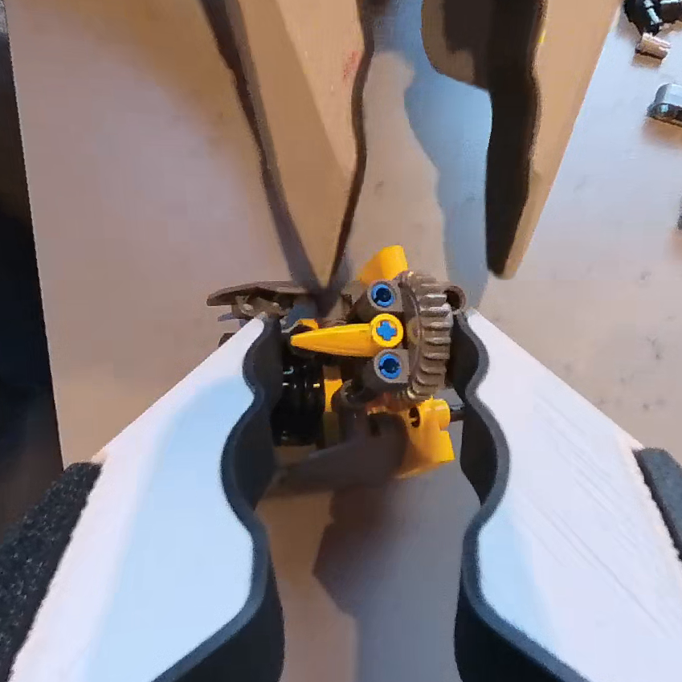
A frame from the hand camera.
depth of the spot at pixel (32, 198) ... 21 cm.
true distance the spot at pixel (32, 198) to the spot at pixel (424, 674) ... 18 cm.
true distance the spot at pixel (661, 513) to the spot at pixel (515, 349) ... 4 cm.
